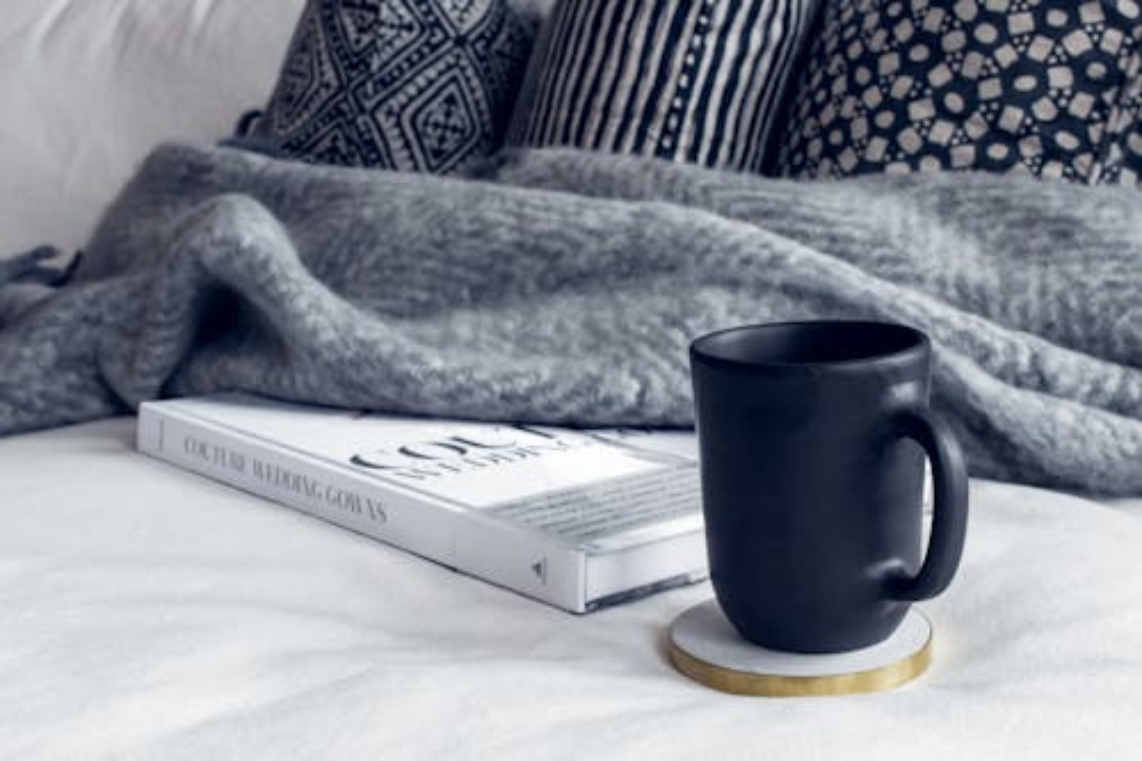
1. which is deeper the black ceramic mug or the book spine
book spine
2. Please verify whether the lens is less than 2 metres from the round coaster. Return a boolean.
True
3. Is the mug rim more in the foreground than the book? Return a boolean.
True
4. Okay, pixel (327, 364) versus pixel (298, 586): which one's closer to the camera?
pixel (298, 586)
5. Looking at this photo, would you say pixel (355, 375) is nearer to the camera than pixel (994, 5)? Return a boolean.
True
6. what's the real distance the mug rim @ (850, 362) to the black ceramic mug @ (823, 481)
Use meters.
0.044
